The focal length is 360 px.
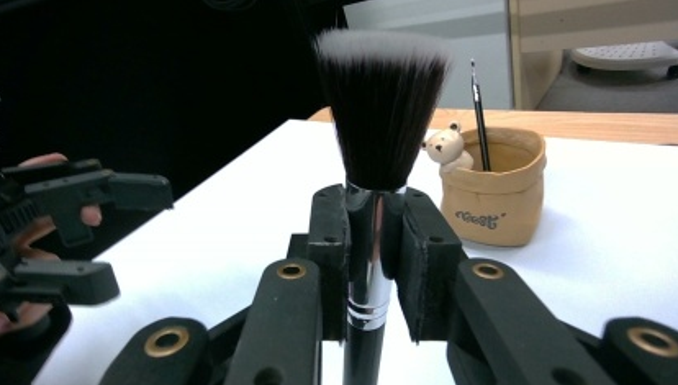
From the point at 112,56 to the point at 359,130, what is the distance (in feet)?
4.37

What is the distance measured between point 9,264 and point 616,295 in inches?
13.83

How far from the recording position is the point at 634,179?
0.31 m

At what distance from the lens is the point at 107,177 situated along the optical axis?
23.4 centimetres

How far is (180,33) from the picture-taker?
4.140ft

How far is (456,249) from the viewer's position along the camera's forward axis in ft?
0.24

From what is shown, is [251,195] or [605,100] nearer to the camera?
[251,195]

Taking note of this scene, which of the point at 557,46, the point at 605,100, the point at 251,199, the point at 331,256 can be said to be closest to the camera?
the point at 331,256

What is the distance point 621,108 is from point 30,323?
6.028 feet

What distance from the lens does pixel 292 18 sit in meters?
1.50

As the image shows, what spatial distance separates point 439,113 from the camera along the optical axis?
559 mm

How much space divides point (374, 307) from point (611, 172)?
0.34m

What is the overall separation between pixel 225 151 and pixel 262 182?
3.343 feet

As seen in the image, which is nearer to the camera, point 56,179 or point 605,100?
point 56,179

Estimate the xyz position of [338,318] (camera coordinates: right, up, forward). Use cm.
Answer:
(0.0, -2.6, 7.3)

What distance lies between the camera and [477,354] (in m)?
0.07

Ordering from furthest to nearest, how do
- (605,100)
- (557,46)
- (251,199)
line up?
1. (605,100)
2. (557,46)
3. (251,199)

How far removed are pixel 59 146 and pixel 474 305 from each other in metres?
1.32

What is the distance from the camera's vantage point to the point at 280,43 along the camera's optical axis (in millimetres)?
1558

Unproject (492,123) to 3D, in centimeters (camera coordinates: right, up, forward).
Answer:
(20.7, 9.3, 48.3)

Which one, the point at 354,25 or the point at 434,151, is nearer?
the point at 434,151

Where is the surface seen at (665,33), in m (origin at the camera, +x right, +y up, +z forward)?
(1.006, 0.490, 1.102)

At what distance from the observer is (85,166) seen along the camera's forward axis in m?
0.25
